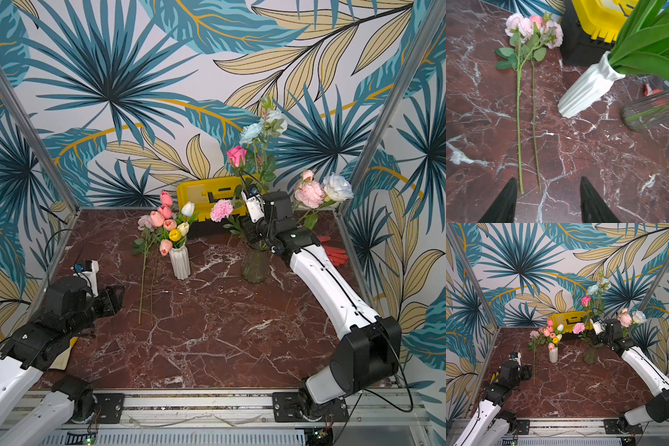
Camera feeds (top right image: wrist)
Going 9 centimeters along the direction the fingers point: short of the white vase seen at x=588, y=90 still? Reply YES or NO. YES.
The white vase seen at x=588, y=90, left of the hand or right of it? right
